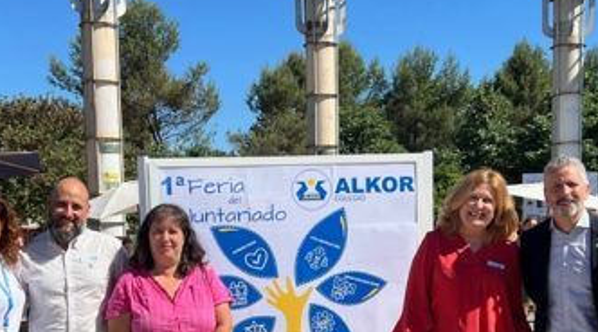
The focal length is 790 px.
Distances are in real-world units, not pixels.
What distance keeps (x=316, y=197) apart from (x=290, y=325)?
28.4 inches

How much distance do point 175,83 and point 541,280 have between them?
36.8 m

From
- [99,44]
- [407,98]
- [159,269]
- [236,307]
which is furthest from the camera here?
[407,98]

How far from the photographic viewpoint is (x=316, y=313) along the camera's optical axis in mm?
4369

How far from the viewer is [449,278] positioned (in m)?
3.70

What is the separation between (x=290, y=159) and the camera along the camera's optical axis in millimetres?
4417

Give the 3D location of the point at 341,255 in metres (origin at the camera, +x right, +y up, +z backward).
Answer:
(0.23, -0.50, -4.40)

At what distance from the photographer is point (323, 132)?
2321 cm

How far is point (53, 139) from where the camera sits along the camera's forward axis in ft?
105

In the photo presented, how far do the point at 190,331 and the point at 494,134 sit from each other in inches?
1268

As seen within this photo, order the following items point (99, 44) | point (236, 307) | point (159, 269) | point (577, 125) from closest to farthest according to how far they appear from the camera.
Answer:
1. point (159, 269)
2. point (236, 307)
3. point (99, 44)
4. point (577, 125)

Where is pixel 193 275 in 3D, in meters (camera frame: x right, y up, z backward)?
(-0.48, -0.50, -3.60)

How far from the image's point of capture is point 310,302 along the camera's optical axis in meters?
4.37

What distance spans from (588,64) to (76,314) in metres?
45.6

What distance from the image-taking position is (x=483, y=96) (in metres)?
38.9

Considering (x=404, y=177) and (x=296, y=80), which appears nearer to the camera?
(x=404, y=177)

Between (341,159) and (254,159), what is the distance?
18.7 inches

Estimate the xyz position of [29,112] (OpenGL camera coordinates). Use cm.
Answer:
(-1121, 219, -3308)

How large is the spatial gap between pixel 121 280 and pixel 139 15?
1479 inches

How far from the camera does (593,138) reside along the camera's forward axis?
30547 millimetres

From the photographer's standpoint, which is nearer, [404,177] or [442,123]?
[404,177]

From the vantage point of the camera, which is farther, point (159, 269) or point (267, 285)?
point (267, 285)

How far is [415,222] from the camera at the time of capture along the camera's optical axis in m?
4.43
